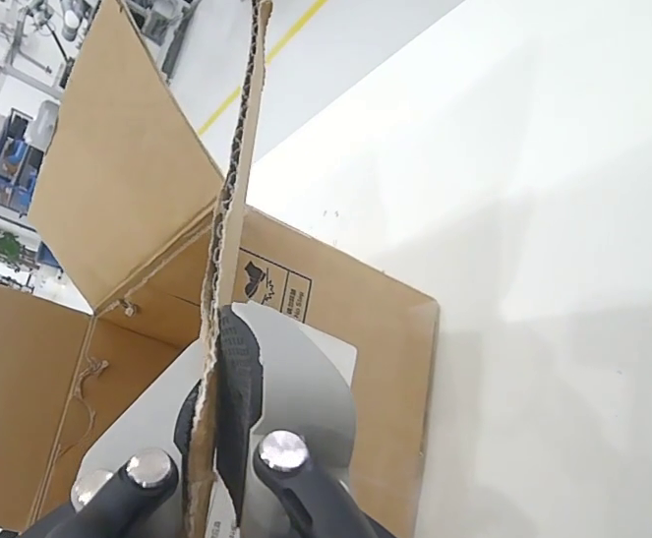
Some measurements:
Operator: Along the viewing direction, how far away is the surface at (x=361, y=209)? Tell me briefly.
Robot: Estimated at 43.4 cm.
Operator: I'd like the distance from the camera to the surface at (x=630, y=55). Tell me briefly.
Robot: Depth: 29.3 cm.
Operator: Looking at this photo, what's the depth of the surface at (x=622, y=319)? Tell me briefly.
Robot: 23.9 cm.
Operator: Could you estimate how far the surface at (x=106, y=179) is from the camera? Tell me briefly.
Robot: 31.2 cm from the camera.
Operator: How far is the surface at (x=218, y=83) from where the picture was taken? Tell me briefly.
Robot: Around 330.0 cm.
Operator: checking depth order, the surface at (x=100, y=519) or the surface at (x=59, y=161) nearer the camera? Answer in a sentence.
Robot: The surface at (x=100, y=519) is closer to the camera.
